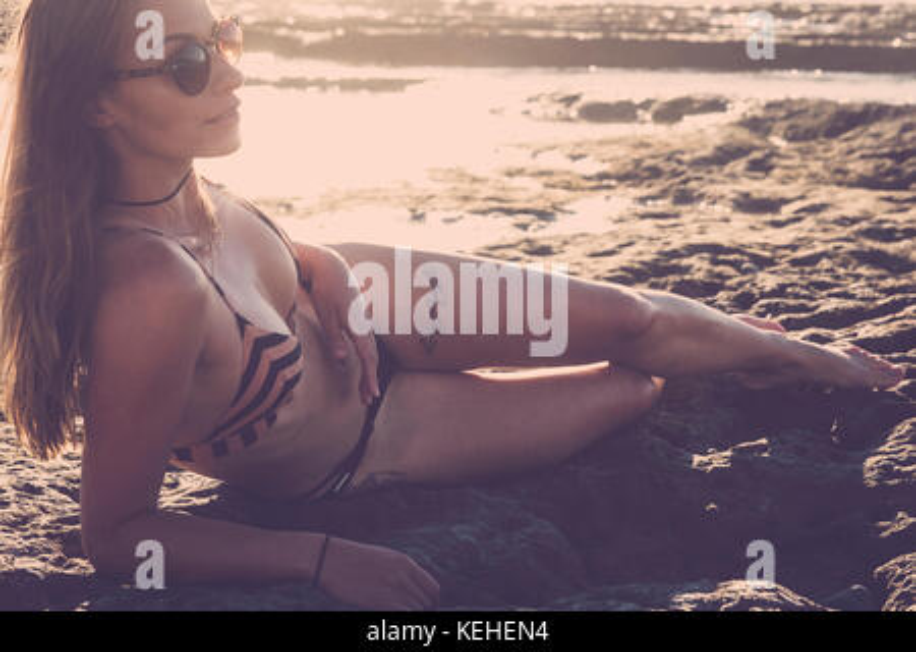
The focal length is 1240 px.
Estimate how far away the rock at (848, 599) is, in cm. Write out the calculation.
Edge pixels: (823, 598), (881, 598)
Actual size ≈ 11.5 cm
Apparent size = 881 − 823 = 58 px
Depth = focal length × actual size / apparent size = 1240 × 11.5 / 58 = 245.9 cm
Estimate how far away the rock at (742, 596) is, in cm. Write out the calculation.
Edge pixels: (669, 606), (832, 607)
Actual size ≈ 30.7 cm
Apparent size = √((832 − 669)² + (607 − 606)²) = 163 px
Depth = focal length × actual size / apparent size = 1240 × 30.7 / 163 = 233.5 cm
